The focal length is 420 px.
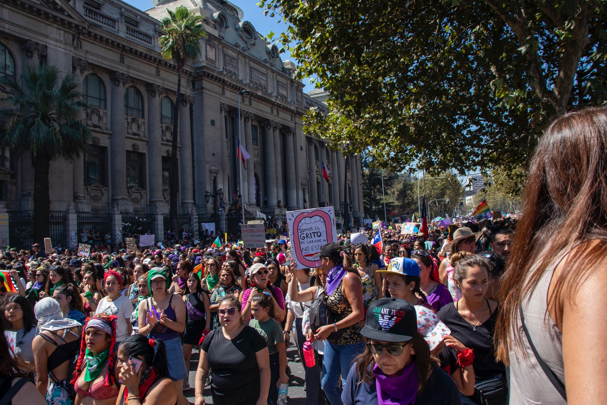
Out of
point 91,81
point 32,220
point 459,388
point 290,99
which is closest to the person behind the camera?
point 459,388

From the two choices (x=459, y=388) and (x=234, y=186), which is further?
(x=234, y=186)

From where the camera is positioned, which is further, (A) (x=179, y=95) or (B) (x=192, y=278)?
(A) (x=179, y=95)

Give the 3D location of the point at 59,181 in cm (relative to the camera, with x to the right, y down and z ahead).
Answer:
(-1430, -126, 2477)

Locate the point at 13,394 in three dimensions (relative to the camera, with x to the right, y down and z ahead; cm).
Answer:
(-143, 95, 208)

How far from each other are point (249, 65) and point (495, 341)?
4212 cm

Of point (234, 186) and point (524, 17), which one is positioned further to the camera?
point (234, 186)

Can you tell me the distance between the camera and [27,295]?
779 centimetres

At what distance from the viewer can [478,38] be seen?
33.8 ft

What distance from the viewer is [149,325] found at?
5.17m

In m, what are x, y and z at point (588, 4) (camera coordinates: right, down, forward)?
(4.63, -3.22, 6.86)

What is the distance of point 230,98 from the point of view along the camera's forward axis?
37719 mm

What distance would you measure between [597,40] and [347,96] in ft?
20.1

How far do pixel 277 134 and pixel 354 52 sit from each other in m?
34.7

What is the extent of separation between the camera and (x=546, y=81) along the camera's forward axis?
12469mm

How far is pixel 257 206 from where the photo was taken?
1682 inches

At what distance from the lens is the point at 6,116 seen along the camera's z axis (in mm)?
21750

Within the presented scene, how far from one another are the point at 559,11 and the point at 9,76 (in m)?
26.6

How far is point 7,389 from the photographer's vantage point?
6.86 feet

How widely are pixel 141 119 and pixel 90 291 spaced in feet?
86.1

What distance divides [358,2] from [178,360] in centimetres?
908

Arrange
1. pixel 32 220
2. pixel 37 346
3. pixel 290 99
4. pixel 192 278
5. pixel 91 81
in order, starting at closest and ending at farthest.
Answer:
pixel 37 346, pixel 192 278, pixel 32 220, pixel 91 81, pixel 290 99

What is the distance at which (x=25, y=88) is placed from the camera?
22.6 meters
